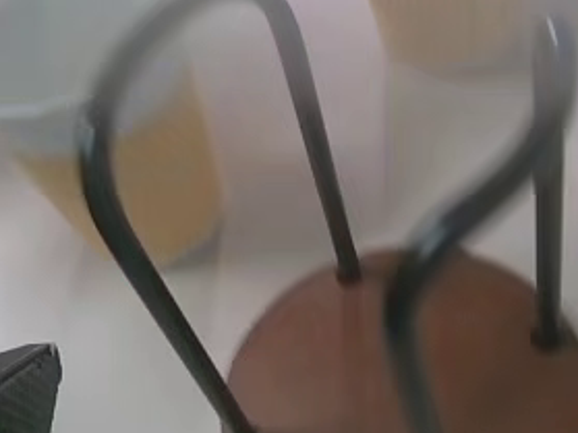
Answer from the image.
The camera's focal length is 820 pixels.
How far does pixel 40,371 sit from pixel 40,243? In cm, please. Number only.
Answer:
23.7
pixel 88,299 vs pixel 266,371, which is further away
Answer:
pixel 88,299
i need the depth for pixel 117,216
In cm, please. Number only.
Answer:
16.4
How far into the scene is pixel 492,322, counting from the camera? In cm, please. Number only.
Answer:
24.5
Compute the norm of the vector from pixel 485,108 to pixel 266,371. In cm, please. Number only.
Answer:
12.9
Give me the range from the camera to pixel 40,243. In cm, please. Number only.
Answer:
31.9
